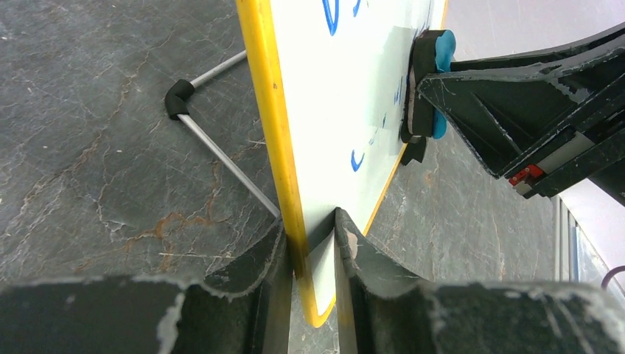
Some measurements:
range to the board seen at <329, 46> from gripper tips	3.1 in
